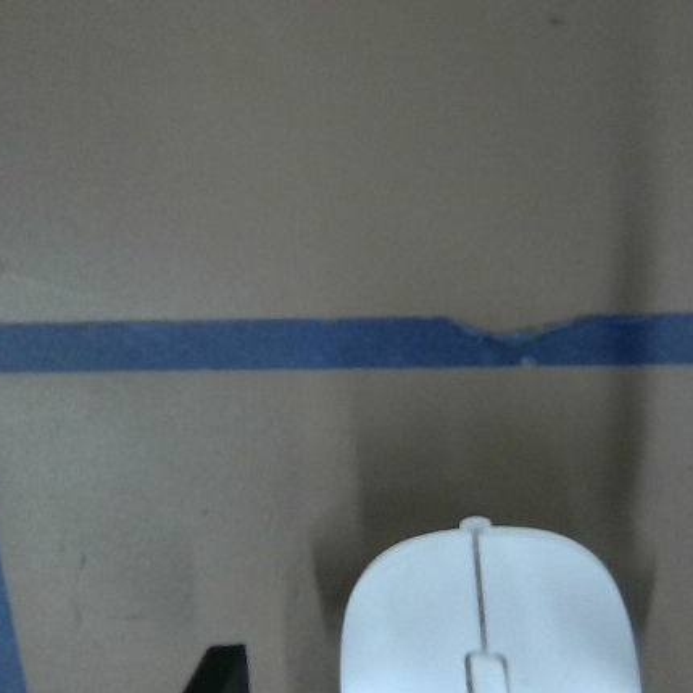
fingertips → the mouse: 0.9 in.
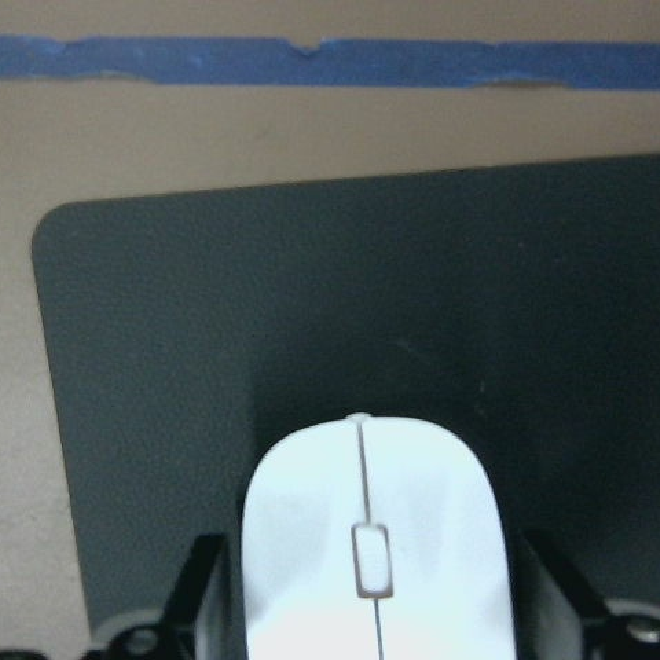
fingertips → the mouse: 1.1 in.
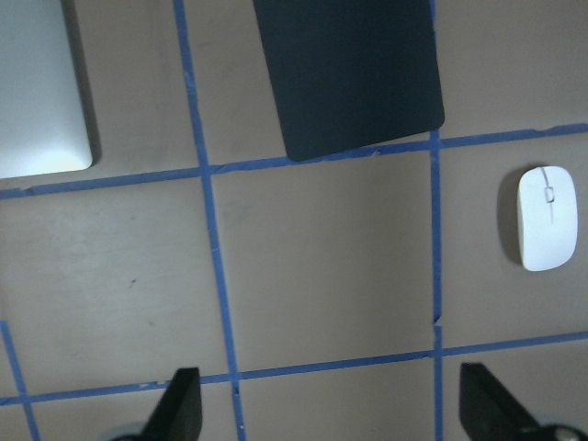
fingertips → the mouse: 14.9 in.
